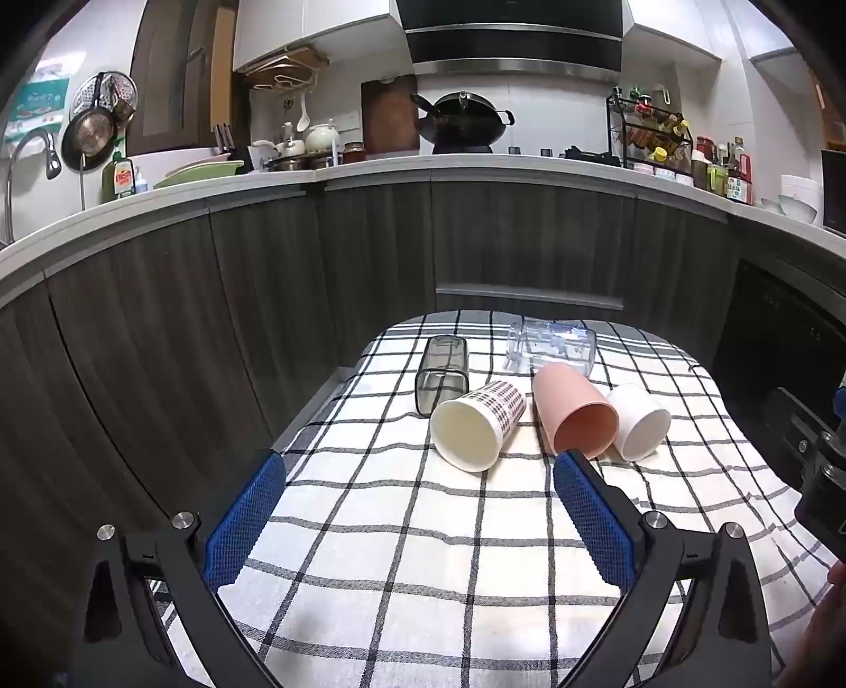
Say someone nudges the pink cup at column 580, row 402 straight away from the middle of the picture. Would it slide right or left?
right
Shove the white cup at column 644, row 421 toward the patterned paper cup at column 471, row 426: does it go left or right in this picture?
left
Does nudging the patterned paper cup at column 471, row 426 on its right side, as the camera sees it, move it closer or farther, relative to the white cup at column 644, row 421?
farther
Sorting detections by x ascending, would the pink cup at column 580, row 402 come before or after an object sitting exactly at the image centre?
after
